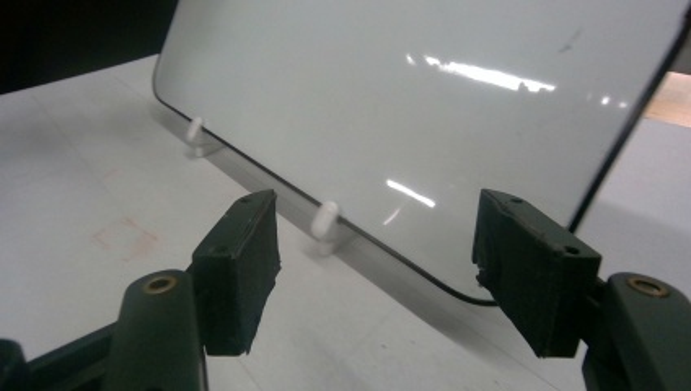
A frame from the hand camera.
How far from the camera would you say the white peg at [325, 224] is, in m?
0.207 metres
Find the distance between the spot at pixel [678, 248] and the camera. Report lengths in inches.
8.5 inches
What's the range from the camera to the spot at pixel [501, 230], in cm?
8.8 centimetres
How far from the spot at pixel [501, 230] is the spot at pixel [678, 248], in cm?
21.0 centimetres
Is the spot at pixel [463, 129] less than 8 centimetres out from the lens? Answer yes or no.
No
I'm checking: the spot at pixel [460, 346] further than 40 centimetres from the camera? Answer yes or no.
No
